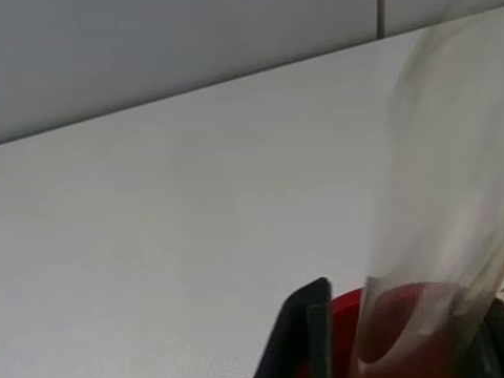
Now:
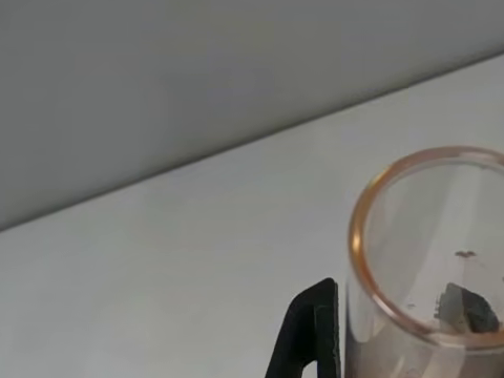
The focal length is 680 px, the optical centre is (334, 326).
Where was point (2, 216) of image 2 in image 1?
[421, 11]
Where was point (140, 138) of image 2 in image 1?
out of view
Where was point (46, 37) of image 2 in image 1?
out of view
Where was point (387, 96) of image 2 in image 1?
out of view
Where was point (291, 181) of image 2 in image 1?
out of view
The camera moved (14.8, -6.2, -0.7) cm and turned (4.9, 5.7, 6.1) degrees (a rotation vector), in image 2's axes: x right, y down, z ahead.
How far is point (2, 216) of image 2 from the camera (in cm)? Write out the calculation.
Same point in image 1: (421, 11)
Lens distortion: small
Without the rotation = (421, 11) rotated by (-4.9, -5.7, -6.1) degrees = (322, 77)
Disparity in x = 322 − 2 = 320 px
Pixels from centre = 322 − 334 = -12 px
Depth = (focal length × move right − pixels from centre × move ahead) / disparity = (680 × 14.8 − (-12) × (-0.7)) / 320 = (10064 − 8.4) / 320 = 10055.6 / 320 = 31.4 cm
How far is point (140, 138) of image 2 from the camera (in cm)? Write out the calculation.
Same point in image 1: out of view, so can't triangulate
Depth by eye ≈ 30.9 cm
